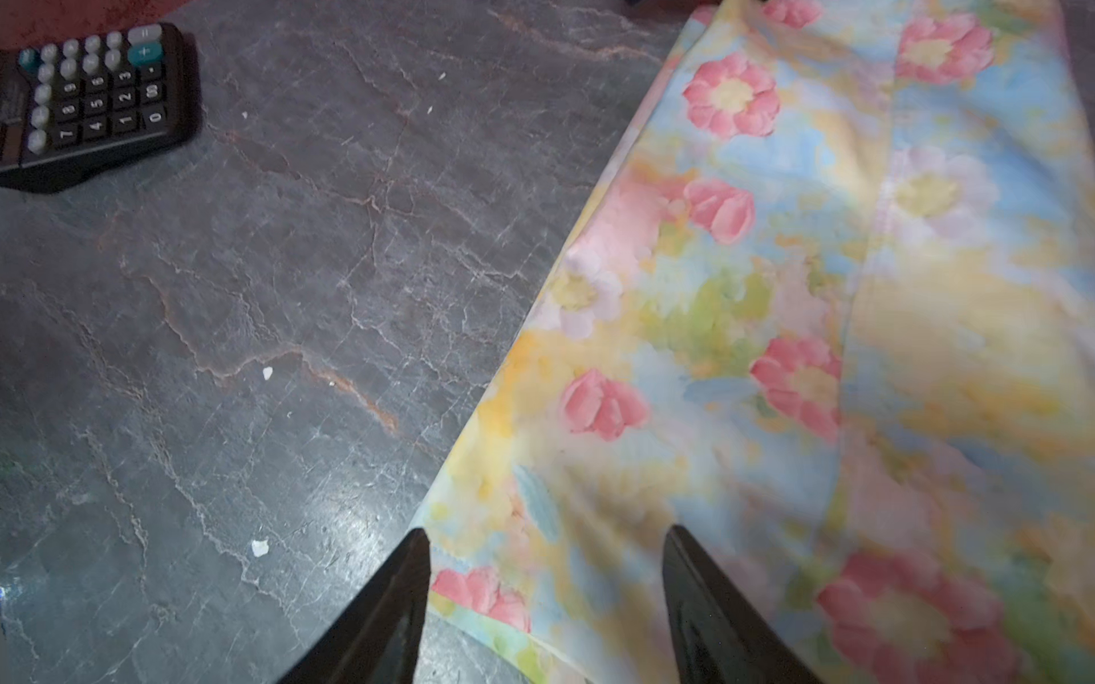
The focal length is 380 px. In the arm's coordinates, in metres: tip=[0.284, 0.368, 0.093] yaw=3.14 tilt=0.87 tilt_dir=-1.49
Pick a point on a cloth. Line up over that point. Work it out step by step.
Cloth: pixel (800, 362)
Where the gripper would land: (559, 537)
Gap right in the image ≈ 0.100 m
Gap up in the image ≈ 0.061 m
Image right, in the arm's axes = (cos(yaw), sin(yaw)) = (cos(3.14), sin(3.14)) = (-1.000, 0.002)
Image up, in the arm's axes = (-sin(yaw), cos(yaw)) = (-0.002, -1.000)
Move = gap right × image right + gap up × image up = 0.100 × (-1.000, 0.002) + 0.061 × (-0.002, -1.000) = (-0.100, -0.061) m
Target = tip + move = (0.284, 0.368) + (-0.100, -0.061) = (0.184, 0.307) m
Length of the move = √((-0.100)² + (-0.061)²) = 0.117 m
Lined up already (within 0.02 m)? 0.117 ≥ 0.02, so no
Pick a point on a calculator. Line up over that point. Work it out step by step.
Calculator: pixel (97, 96)
Where the gripper would land: (559, 537)
Gap right in the image ≈ -0.314 m
Gap up in the image ≈ 0.252 m
Image right, in the arm's axes = (cos(yaw), sin(yaw)) = (cos(3.14), sin(3.14)) = (-1.000, 0.002)
Image up, in the arm's axes = (-sin(yaw), cos(yaw)) = (-0.002, -1.000)
Move = gap right × image right + gap up × image up = -0.314 × (-1.000, 0.002) + 0.252 × (-0.002, -1.000) = (0.313, -0.253) m
Target = tip + move = (0.284, 0.368) + (0.313, -0.253) = (0.597, 0.115) m
Length of the move = √(0.313² + (-0.253)²) = 0.402 m
Lined up already (within 0.02 m)? 0.402 ≥ 0.02, so no
